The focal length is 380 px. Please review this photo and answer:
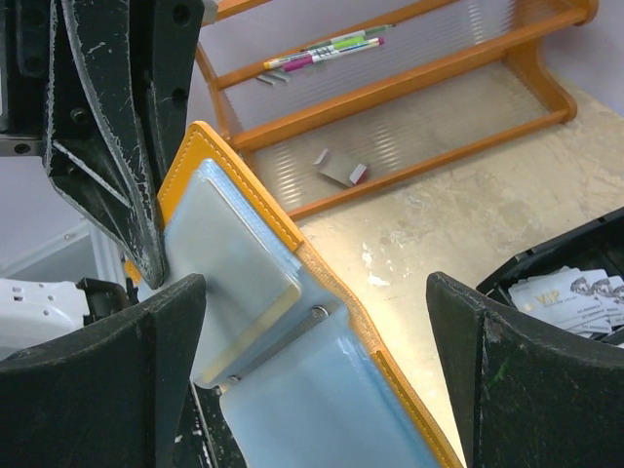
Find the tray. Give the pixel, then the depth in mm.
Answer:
[570, 249], 444 mm

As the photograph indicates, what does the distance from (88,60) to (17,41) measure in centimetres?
2.9

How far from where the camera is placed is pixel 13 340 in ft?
1.170

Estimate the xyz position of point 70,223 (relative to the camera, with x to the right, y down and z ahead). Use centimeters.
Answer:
(-44.3, -2.8, 67.7)

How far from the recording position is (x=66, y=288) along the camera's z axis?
40.7 cm

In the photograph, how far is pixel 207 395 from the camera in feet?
1.637

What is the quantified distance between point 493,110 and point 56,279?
2.580 ft

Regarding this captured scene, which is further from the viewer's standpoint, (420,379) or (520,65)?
(520,65)

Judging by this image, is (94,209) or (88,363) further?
(94,209)

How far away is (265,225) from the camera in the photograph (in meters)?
0.125

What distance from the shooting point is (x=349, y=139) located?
2.138ft

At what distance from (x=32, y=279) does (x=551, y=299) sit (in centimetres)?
79.4

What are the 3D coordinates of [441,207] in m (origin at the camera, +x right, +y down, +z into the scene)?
(0.179, -0.047, 0.559)

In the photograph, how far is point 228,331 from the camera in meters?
0.146

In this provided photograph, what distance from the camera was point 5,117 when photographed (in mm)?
163

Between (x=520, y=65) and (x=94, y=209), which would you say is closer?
(x=94, y=209)

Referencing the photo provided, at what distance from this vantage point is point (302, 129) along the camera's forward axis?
2.180 feet

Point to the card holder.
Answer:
[254,268]

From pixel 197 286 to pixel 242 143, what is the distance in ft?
1.226
